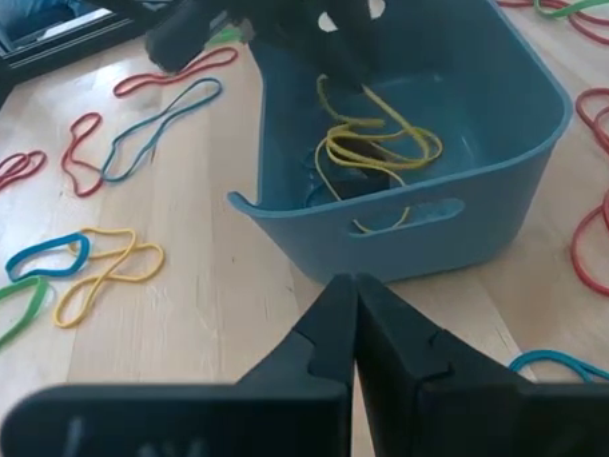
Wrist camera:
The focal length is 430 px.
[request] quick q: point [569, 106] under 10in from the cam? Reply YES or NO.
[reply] YES
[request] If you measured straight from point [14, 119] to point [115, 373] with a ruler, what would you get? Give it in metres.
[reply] About 0.430m
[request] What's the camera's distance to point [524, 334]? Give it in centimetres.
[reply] About 18.9cm
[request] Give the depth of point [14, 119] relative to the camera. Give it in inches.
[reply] About 20.7in
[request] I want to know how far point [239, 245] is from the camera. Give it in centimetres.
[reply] About 27.6cm
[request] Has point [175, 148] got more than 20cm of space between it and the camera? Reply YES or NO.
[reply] YES
